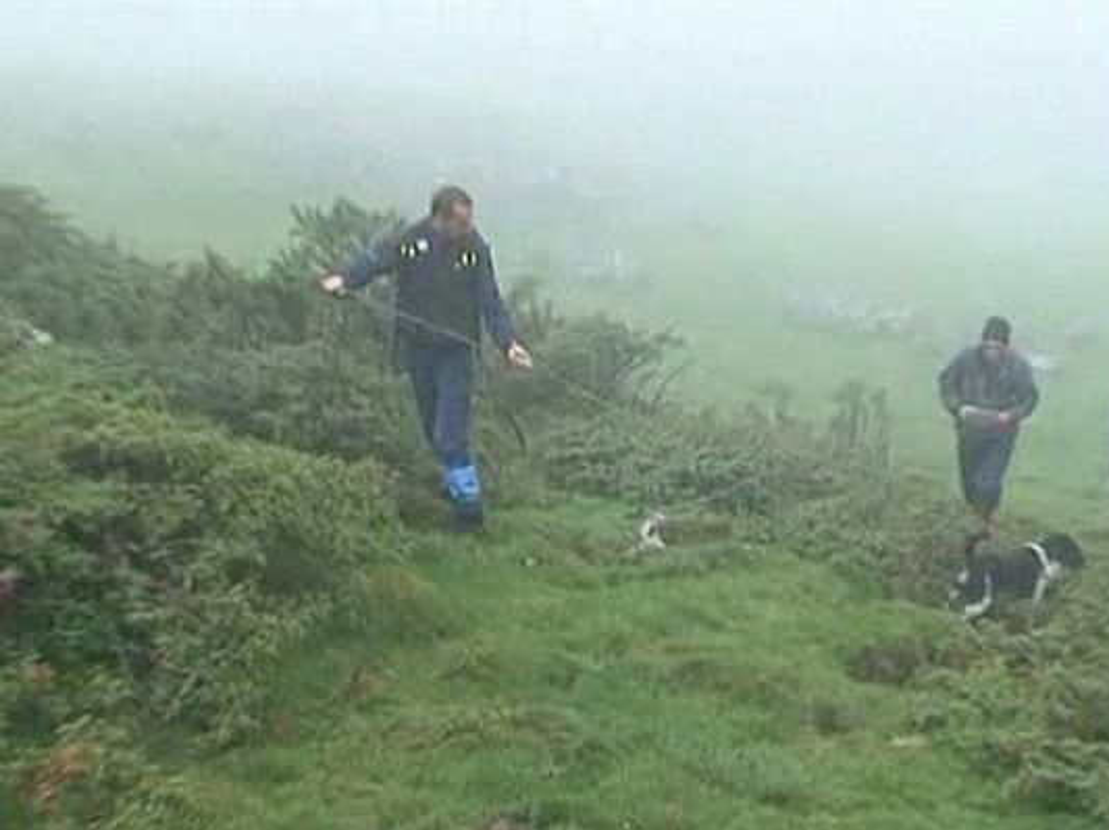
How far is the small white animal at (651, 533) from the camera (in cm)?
1426.6
